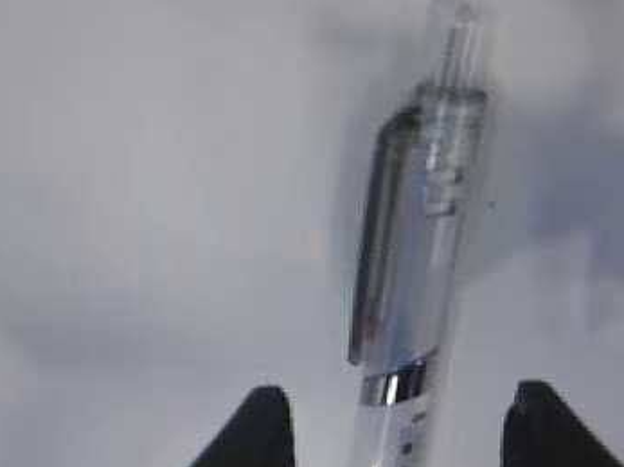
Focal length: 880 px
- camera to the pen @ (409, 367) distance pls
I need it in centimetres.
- 14.2 centimetres
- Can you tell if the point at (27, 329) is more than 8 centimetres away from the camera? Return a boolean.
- True
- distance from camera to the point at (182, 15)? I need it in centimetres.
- 14.2 centimetres
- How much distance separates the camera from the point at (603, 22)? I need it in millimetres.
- 129 millimetres
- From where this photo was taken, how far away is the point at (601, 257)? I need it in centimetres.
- 13.8 centimetres
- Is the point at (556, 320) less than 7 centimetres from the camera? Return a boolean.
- False
